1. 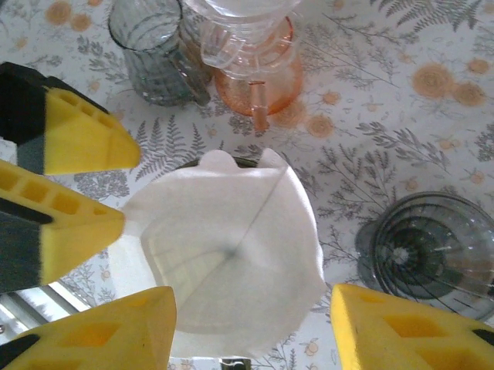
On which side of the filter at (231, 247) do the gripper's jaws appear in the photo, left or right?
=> right
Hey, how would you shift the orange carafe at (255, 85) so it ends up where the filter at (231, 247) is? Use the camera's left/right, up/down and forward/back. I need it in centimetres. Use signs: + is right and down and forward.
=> [-1.7, +13.6, -9.7]
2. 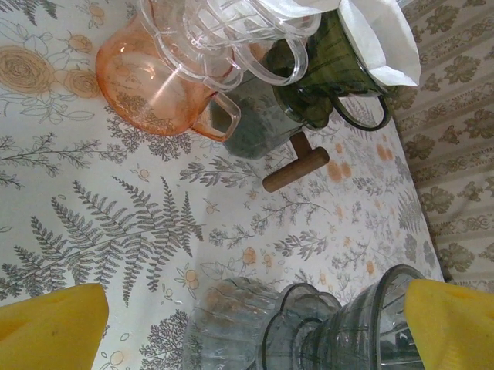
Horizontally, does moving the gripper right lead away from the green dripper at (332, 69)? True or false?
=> false
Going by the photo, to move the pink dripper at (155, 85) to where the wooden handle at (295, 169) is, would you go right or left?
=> right
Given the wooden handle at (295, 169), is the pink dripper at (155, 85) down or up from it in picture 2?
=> up
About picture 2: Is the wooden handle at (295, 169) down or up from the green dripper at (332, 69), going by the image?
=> down
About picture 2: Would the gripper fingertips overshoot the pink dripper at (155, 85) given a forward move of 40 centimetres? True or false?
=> true
